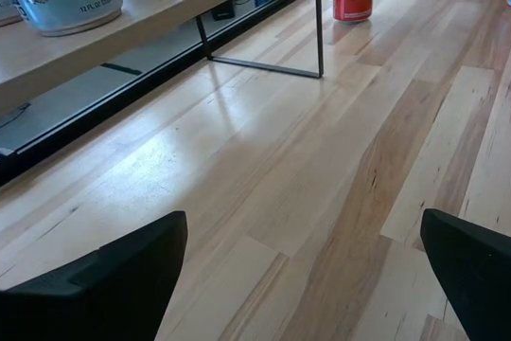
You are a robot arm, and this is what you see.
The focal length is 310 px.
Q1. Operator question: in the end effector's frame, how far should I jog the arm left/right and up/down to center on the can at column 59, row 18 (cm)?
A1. 13.3 cm left, 7.9 cm up

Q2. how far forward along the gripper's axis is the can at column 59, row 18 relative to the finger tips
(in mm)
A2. Around 93 mm

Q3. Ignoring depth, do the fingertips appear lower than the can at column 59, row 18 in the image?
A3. Yes

